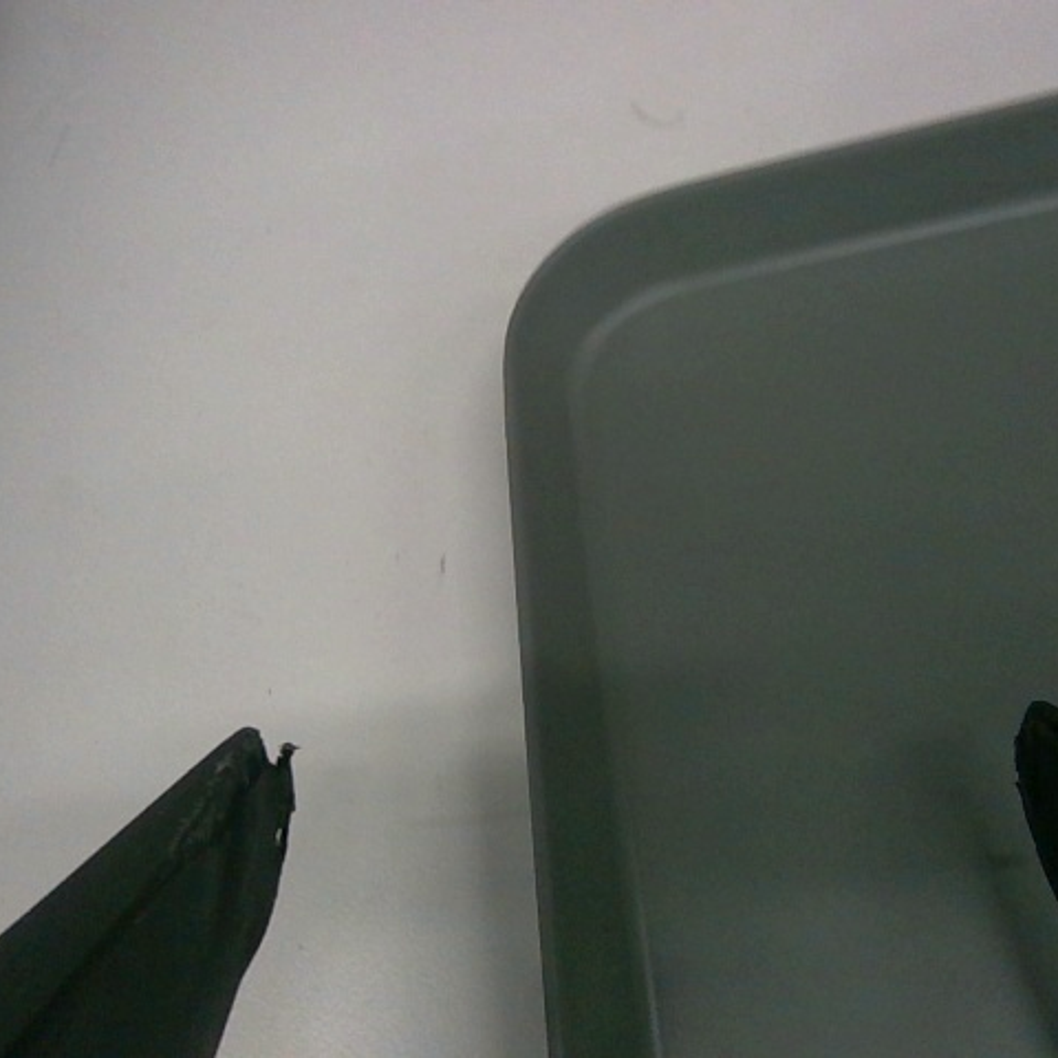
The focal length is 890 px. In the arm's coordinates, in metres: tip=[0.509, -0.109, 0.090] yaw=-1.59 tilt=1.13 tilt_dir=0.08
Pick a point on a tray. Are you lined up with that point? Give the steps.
Tray: pixel (878, 419)
Where the gripper would land if lowered straight down: (662, 812)
Error right in the picture ≈ 0.042 m
Error up in the picture ≈ 0.062 m
Picture right, in the arm's axes = (cos(yaw), sin(yaw)) = (cos(-1.59), sin(-1.59)) = (-0.019, -1.000)
Picture up, in the arm's axes = (-sin(yaw), cos(yaw)) = (1.000, -0.019)
Move = error right × picture right + error up × picture up = 0.042 × (-0.019, -1.000) + 0.062 × (1.000, -0.019) = (0.061, -0.043) m
Goal = tip + move = (0.509, -0.109) + (0.061, -0.043) = (0.570, -0.152) m
Length of the move = √(0.061² + (-0.043)²) = 0.075 m
Lined up (within 0.02 m)? 0.075 ≥ 0.02, so no
